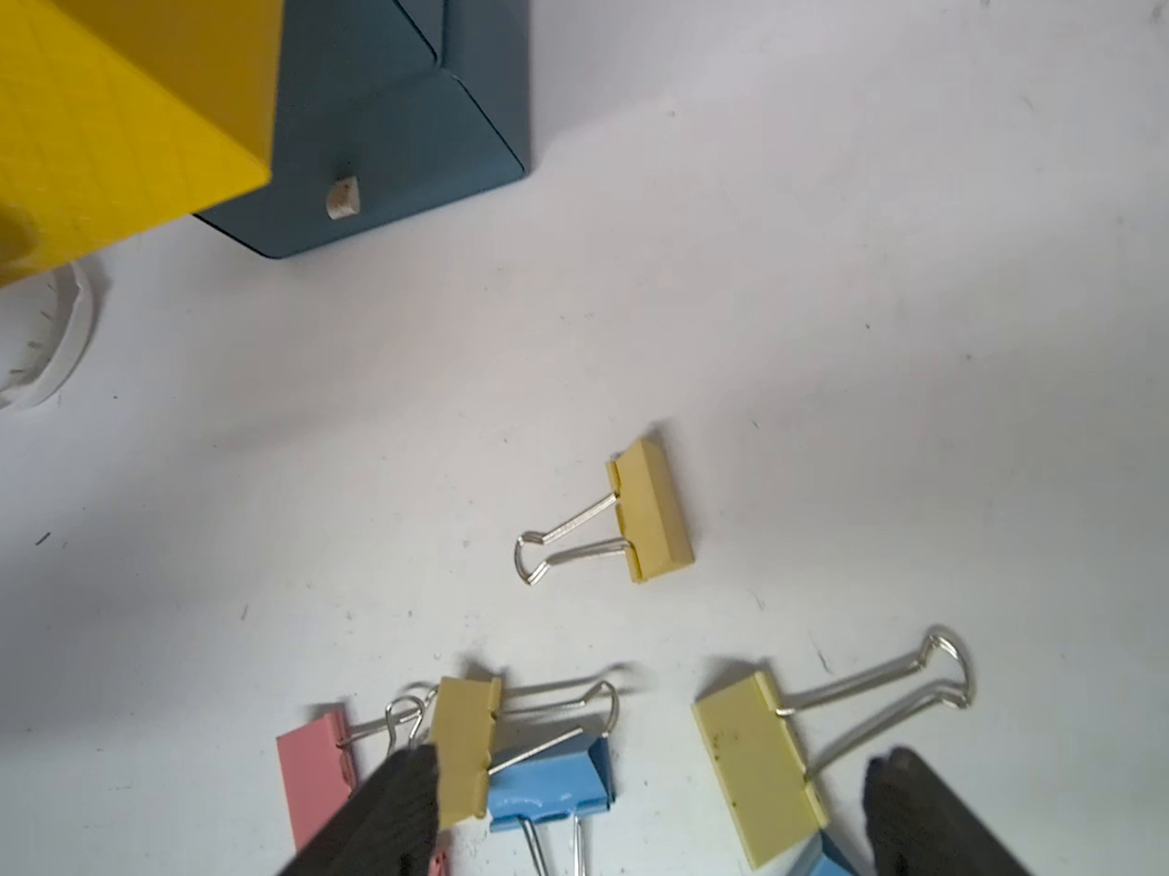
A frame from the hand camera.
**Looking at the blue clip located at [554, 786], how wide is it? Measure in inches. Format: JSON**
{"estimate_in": 1.1}

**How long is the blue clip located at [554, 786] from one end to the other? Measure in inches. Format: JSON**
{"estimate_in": 2.0}

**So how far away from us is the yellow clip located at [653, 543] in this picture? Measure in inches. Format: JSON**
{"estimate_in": 10.1}

